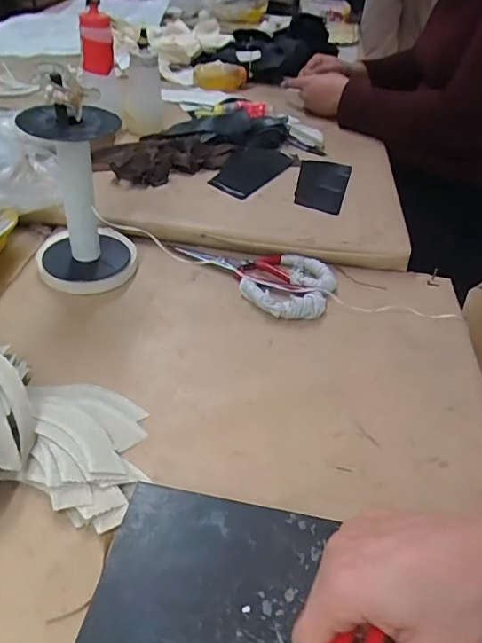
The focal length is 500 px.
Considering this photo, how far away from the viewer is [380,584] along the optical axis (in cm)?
23.1

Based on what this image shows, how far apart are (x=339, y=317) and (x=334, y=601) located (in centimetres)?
36.9

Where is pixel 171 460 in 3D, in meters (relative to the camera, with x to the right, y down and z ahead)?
(-0.057, 0.115, 0.414)

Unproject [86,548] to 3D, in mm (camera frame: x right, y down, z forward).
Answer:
(-110, 161, 359)

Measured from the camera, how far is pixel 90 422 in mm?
419

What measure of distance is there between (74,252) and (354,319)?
32.9cm

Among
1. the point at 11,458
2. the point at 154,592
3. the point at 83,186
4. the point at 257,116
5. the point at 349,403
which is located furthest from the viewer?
the point at 257,116

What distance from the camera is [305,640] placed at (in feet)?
0.80

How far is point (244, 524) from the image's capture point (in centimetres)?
35.7

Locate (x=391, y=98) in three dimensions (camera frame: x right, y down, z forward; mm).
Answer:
(265, -394, 872)

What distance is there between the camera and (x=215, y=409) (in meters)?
0.46

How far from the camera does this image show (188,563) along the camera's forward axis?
33.6cm

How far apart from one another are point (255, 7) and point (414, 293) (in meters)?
1.42

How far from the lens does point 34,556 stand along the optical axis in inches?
13.96

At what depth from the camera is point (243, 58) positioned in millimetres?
1131

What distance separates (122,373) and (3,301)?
0.597ft

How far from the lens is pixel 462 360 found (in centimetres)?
53.1

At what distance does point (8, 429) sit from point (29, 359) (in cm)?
11.0

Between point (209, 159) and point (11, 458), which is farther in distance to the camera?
point (209, 159)

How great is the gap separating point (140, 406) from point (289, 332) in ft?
0.60

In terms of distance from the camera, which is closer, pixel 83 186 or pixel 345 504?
pixel 345 504

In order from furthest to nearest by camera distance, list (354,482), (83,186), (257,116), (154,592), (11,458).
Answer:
(257,116) → (83,186) → (354,482) → (11,458) → (154,592)
